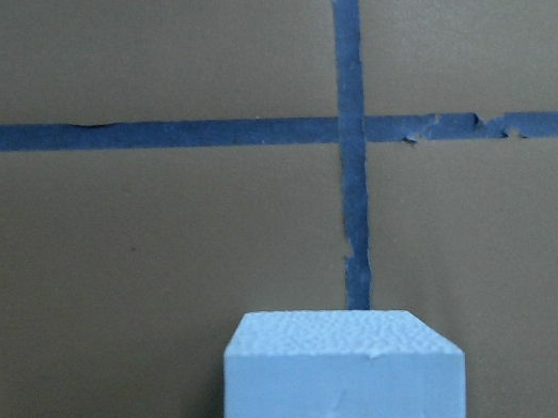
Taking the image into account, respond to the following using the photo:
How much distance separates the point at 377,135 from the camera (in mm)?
182

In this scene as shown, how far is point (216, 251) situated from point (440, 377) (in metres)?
0.09

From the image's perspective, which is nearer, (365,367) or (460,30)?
(365,367)

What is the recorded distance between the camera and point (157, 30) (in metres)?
0.18

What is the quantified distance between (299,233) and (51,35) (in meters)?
0.12

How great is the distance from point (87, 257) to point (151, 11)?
0.09 m

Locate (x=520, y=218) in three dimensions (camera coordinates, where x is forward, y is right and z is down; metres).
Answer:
(0.181, 0.090, 0.004)

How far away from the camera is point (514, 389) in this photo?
0.18 m

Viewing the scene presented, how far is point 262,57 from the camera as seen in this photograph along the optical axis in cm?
18.4

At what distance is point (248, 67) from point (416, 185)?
76mm

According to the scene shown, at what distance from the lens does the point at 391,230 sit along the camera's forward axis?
18.2 cm

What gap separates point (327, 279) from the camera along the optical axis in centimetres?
18.2

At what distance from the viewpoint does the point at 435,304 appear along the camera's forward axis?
18.1cm

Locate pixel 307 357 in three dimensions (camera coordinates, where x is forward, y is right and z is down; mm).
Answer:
(124, 7, 37)

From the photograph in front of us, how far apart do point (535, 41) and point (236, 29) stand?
0.11 metres

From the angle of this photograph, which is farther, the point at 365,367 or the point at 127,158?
the point at 127,158

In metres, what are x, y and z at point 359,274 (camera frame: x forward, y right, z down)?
(0.182, 0.030, 0.024)

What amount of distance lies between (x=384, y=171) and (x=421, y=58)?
45mm

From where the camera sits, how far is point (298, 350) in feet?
0.42

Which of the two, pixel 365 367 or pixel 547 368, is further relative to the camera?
pixel 547 368

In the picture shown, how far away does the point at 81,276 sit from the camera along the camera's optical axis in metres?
0.18
